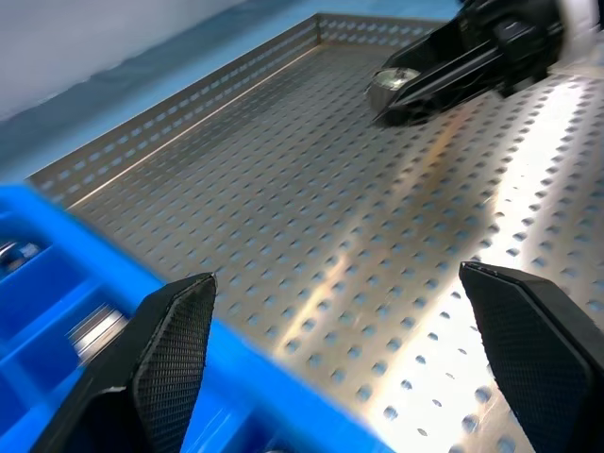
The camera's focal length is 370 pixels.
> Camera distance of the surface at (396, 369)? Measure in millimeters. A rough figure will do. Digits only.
218
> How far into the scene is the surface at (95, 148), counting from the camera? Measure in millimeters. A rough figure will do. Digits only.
399
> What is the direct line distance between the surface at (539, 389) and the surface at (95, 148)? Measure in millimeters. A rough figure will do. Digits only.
439
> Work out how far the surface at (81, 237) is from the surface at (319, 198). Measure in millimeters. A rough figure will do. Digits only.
192
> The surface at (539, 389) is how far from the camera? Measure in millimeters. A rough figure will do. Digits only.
72
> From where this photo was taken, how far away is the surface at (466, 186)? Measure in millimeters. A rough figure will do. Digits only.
316
